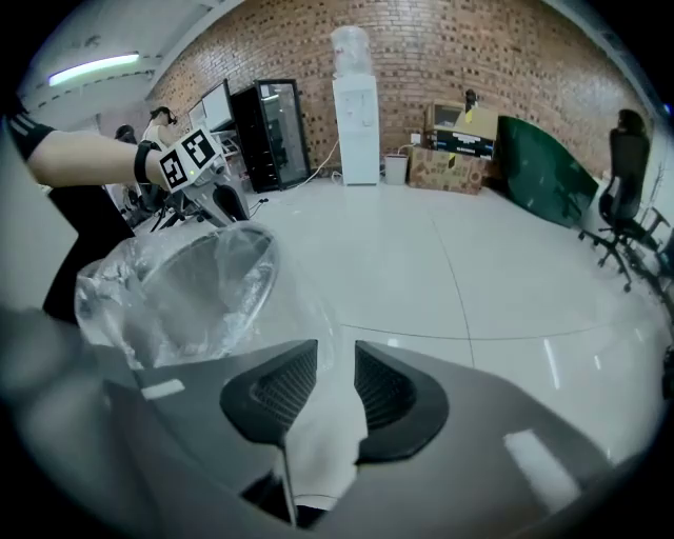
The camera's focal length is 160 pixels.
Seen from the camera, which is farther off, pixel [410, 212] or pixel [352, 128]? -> pixel [352, 128]
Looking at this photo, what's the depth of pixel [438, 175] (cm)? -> 101.5
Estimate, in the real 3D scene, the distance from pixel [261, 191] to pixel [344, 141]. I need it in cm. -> 102.5
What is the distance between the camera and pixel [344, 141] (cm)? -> 104.2
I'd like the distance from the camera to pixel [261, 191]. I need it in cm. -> 154.7
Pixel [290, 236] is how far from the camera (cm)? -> 76.2
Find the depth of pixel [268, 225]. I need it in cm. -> 89.2
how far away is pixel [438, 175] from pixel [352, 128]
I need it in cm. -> 74.3
